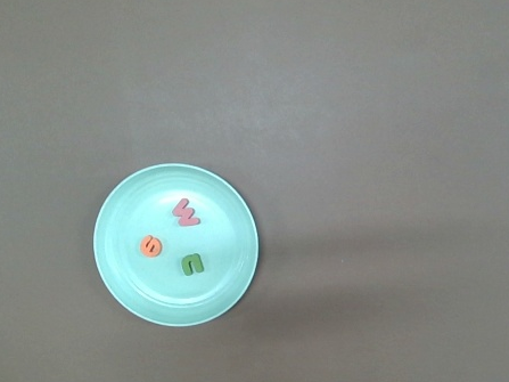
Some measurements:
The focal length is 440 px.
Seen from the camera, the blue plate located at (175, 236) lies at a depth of 55.0 cm.
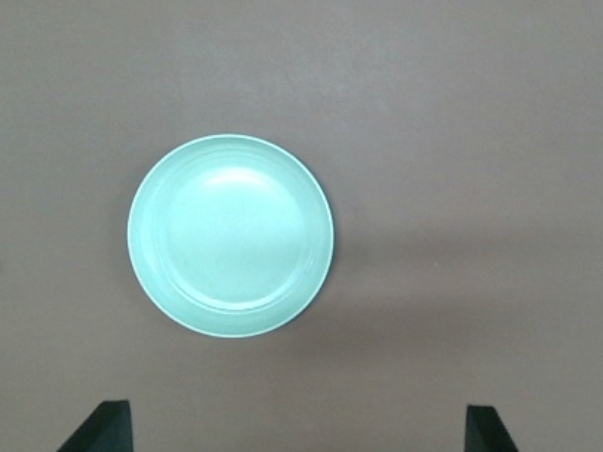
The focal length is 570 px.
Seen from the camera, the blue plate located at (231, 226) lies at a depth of 56.8 cm.
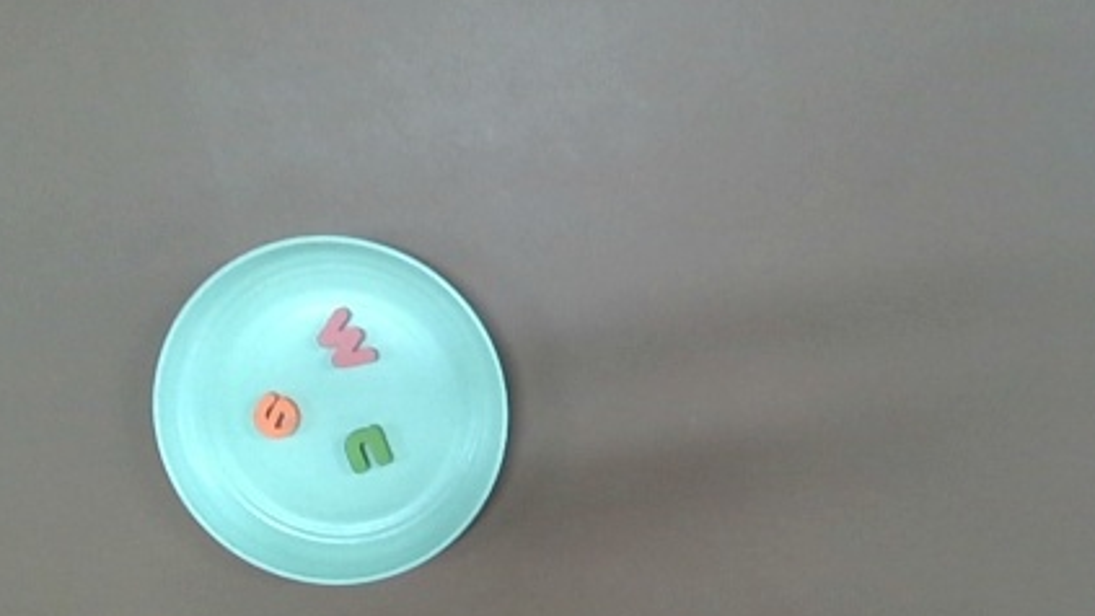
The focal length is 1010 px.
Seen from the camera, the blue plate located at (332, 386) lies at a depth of 57.8 cm.
